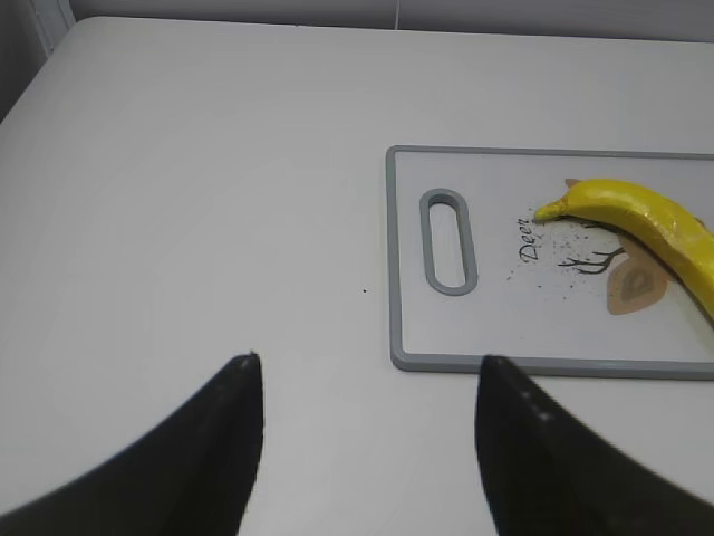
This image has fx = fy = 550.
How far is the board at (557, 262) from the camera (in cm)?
42.9
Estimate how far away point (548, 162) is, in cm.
50.5
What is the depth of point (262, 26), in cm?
65.0
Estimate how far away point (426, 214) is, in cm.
45.7
